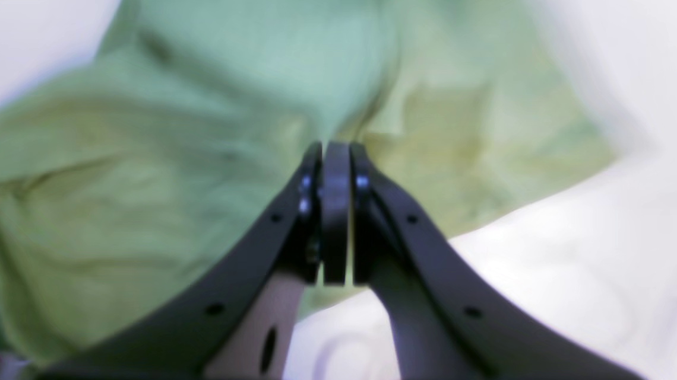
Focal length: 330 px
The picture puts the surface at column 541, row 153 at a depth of 166 millimeters.
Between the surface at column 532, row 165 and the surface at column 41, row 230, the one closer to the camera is the surface at column 532, row 165.
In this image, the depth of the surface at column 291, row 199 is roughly 90 millimeters.
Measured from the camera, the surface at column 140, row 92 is 204 millimeters away.
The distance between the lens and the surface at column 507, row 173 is 172 millimeters.
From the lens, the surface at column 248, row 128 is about 198 millimeters away.
